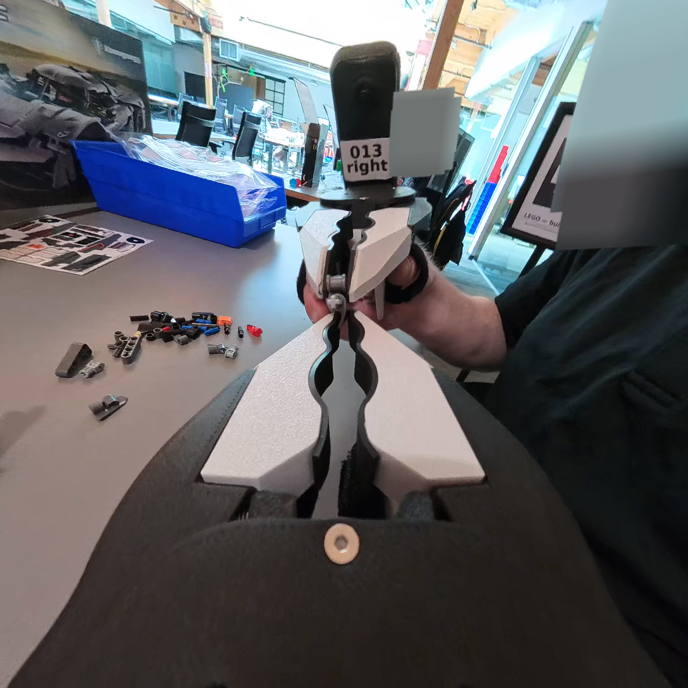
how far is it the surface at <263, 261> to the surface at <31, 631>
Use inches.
The direct distance between the surface at <263, 261> and the surface at <31, 631> works out to 18.1 in.
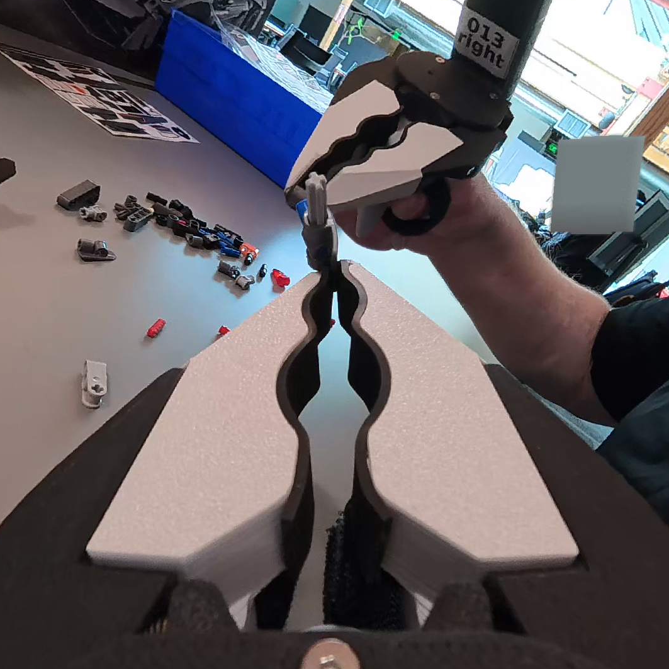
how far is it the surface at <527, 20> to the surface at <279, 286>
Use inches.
The direct distance between the surface at <527, 20> and the surface at <279, 286> works out to 9.4 in.
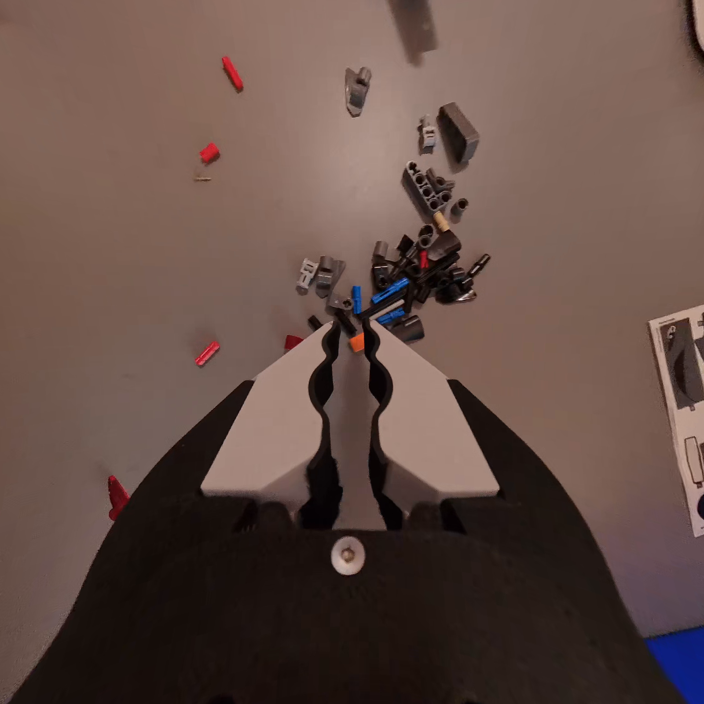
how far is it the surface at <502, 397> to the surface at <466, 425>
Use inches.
The direct distance between the surface at <502, 397> and the surface at <466, 425> works out to 4.8 in.
